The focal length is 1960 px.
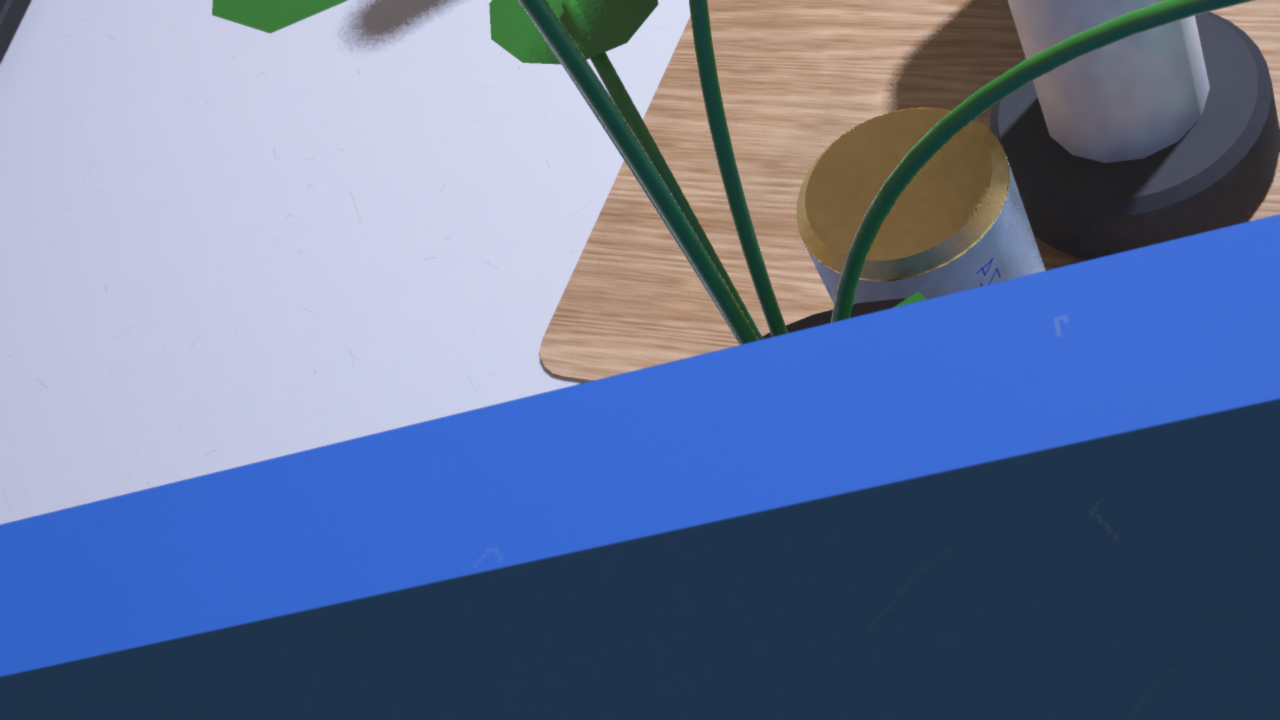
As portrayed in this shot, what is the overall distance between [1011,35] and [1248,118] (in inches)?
5.22

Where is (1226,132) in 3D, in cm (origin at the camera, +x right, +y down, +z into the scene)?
(19.9, -7.7, 66.7)

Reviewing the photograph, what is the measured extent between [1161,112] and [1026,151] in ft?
0.173

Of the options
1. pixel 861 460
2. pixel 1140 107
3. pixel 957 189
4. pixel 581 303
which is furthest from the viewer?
pixel 581 303

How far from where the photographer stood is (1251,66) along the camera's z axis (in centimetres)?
67.9

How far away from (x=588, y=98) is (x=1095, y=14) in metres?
0.305

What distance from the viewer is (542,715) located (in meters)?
0.218

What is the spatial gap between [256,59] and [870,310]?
19.08 inches

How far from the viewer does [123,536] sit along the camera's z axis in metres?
0.214

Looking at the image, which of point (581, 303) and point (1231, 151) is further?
point (581, 303)

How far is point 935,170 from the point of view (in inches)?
23.18

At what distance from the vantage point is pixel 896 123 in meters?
0.605

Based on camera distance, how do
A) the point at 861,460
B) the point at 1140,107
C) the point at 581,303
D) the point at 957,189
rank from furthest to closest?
the point at 581,303, the point at 1140,107, the point at 957,189, the point at 861,460

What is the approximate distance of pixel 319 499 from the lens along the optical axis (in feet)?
0.677

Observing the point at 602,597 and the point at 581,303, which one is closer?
the point at 602,597

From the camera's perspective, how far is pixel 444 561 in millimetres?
196

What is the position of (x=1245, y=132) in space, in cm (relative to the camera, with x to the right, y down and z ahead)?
(20.5, -7.7, 66.5)

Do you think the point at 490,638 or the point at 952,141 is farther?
the point at 952,141

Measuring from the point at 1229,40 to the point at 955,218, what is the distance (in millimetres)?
176

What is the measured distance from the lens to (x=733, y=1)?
0.845 m

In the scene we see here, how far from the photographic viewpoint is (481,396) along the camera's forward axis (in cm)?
77.2

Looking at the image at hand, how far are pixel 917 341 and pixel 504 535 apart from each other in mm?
45

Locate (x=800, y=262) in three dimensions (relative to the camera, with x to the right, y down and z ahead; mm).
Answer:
(61, -37, 749)
